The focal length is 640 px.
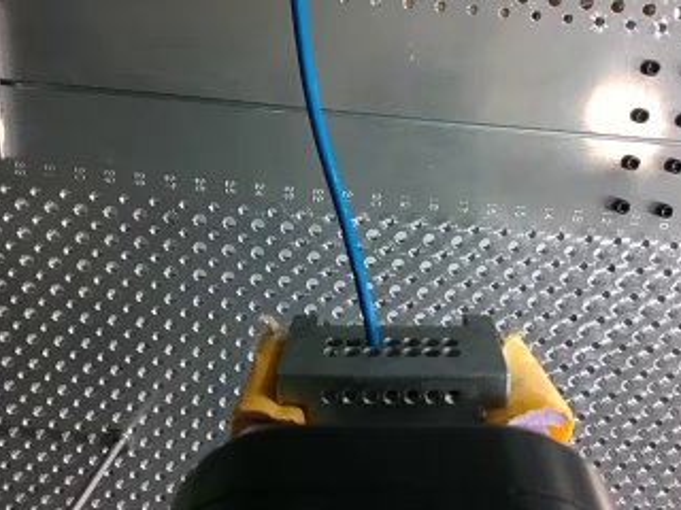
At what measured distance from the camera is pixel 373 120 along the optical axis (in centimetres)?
42.4

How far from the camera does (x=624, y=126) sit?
41.6cm

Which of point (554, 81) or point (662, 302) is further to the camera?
point (662, 302)

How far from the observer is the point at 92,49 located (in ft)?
1.386

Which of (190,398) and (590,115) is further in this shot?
(190,398)

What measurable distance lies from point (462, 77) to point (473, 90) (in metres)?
0.011

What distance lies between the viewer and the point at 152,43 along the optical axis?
0.419 metres

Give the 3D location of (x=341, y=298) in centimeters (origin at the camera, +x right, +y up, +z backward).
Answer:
(0.1, -3.1, -46.1)

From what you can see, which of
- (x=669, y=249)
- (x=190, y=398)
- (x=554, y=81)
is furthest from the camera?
(x=190, y=398)

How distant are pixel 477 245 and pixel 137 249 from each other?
23.8 centimetres

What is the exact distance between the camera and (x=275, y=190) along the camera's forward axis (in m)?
0.442

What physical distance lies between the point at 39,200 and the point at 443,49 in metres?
0.289

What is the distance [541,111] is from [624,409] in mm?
237

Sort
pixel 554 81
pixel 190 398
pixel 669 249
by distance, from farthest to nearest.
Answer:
pixel 190 398 > pixel 669 249 > pixel 554 81

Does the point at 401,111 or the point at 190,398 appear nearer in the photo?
the point at 401,111

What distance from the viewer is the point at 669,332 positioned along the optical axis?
0.455 metres

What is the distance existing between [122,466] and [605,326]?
1.264 feet

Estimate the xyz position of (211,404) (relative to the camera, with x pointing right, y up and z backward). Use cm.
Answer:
(-9.8, -11.4, -49.2)

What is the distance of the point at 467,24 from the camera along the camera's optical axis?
0.404 m

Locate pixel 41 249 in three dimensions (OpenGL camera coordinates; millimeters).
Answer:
(-208, 3, -463)

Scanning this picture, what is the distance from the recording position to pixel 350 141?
429 millimetres

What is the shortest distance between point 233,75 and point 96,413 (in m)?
0.275

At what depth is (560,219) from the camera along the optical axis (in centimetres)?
43.6
